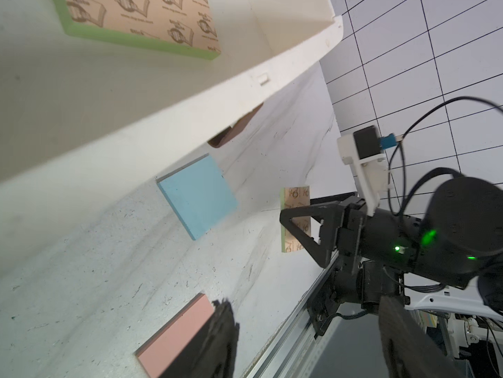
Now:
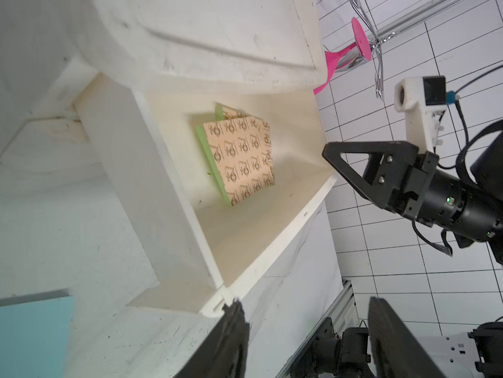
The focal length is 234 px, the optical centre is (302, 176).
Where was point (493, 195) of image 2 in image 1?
moved
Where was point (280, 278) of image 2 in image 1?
hidden
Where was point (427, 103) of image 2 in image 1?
moved
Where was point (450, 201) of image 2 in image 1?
moved
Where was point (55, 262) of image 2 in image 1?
out of view
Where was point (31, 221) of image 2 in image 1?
out of view
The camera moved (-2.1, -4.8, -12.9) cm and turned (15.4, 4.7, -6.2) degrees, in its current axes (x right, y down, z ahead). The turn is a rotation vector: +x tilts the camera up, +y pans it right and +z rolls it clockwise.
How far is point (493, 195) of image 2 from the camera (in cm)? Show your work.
Match in image 1: it moved, so can't triangulate
Depth by eye ≈ 22.8 cm
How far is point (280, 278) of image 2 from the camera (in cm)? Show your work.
Match in image 1: hidden, so can't triangulate
Depth by eye ≈ 53.1 cm
